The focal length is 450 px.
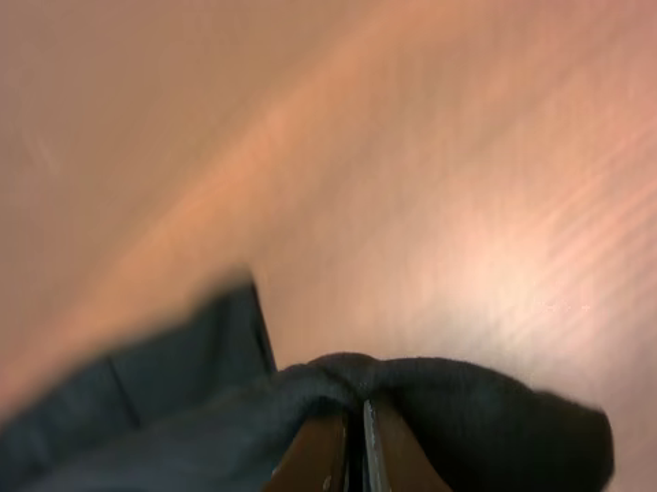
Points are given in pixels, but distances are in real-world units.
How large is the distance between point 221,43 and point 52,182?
0.184 metres

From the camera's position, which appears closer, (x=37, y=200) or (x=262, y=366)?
(x=262, y=366)

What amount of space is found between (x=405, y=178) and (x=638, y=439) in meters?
0.211

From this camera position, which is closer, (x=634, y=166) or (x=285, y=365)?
(x=634, y=166)

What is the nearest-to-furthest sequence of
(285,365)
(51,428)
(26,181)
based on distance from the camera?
(285,365)
(26,181)
(51,428)

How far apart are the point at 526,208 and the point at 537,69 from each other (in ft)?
0.329

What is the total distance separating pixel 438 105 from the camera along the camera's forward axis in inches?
12.72

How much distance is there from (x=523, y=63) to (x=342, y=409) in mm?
301

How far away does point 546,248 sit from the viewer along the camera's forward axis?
267 millimetres

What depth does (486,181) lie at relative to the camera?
0.294 m

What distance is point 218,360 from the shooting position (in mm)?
361

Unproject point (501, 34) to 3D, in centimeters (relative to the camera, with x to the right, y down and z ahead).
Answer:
(12.6, -15.3, 31.2)

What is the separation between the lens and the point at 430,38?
33.9 centimetres

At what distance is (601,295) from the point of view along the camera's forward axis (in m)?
0.248

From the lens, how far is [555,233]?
26.7cm

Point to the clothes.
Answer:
[470, 409]

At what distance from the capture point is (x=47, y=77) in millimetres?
317

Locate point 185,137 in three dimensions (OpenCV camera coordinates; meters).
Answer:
(-0.132, -0.101, 0.421)
